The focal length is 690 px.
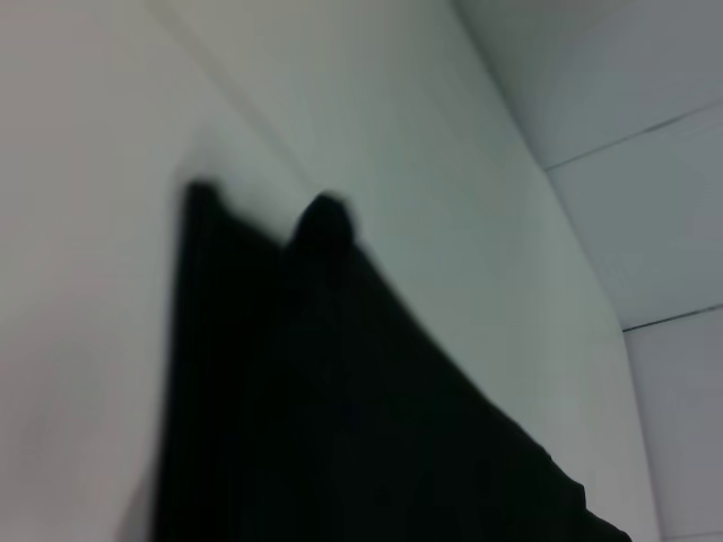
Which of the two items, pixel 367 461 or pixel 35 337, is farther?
pixel 367 461

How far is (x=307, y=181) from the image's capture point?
1.227 feet

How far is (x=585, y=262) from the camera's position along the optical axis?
1109mm

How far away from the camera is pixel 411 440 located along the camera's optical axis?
37.7 centimetres

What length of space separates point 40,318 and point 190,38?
6.82 inches

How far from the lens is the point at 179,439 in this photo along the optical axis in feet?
0.760

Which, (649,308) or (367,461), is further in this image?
(649,308)

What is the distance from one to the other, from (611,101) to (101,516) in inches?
35.24

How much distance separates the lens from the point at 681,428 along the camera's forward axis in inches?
42.40

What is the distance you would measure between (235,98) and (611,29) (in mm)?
682

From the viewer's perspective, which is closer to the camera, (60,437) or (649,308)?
(60,437)

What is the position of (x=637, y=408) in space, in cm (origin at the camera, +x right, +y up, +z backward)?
(45.6, -21.3, -111.6)

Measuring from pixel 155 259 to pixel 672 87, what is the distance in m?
0.850

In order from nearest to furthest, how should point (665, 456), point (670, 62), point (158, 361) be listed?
point (158, 361), point (670, 62), point (665, 456)

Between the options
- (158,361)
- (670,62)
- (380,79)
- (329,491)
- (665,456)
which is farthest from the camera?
(665,456)

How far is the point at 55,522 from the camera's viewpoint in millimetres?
184

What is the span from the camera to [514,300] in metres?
0.663

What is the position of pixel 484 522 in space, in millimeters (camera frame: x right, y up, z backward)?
(80, -153, -428)

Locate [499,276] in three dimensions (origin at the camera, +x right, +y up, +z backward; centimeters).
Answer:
(13.7, 0.0, -64.6)

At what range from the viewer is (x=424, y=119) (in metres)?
0.593

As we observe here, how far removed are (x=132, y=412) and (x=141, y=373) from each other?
0.047 feet

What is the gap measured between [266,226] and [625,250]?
3.020 ft

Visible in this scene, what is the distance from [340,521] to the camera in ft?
0.966
